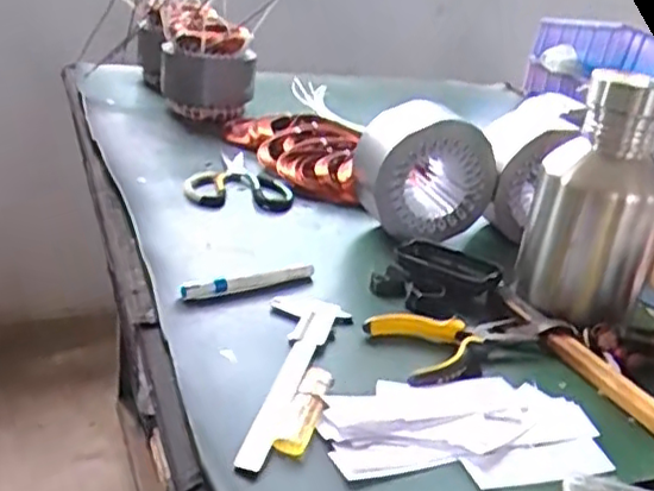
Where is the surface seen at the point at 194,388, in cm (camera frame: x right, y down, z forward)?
(-9.9, 10.6, 55.3)

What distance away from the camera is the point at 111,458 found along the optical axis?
60.11 inches

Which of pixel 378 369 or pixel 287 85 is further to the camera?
pixel 287 85

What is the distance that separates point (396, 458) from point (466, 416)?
0.074m

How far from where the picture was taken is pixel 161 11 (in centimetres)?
117.0

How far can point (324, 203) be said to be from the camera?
0.956 metres

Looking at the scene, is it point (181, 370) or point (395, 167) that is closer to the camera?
point (181, 370)

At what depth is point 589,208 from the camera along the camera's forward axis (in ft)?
2.281

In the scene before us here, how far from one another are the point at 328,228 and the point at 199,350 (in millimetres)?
327

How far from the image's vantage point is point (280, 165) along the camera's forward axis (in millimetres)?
1012

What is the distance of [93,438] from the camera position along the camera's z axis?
1.539 meters

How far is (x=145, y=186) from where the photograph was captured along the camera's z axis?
2.825 feet

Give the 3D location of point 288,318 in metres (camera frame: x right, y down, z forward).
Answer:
(-0.035, 0.065, 0.666)

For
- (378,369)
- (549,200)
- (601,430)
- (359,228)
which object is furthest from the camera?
(359,228)

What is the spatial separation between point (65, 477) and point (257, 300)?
88.3cm

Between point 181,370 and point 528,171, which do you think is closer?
point 181,370

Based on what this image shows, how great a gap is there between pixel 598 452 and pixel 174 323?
353mm

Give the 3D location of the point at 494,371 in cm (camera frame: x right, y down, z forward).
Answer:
(14.1, 10.7, 62.7)

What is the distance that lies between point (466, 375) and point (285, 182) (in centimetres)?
45.1

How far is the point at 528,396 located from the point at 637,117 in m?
0.277

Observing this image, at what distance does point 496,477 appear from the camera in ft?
1.667

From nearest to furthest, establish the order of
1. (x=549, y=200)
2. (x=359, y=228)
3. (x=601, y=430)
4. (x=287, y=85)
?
1. (x=601, y=430)
2. (x=549, y=200)
3. (x=359, y=228)
4. (x=287, y=85)

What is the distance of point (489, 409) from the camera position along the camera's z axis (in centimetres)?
57.2
